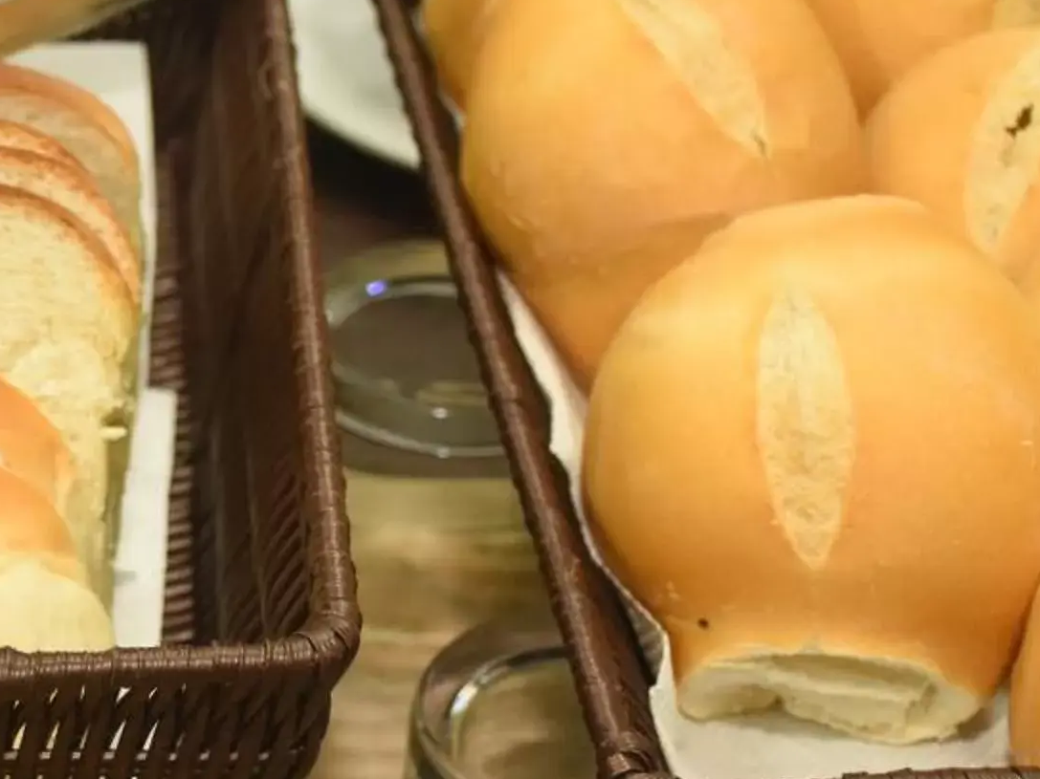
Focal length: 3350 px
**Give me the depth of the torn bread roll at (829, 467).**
0.70 m

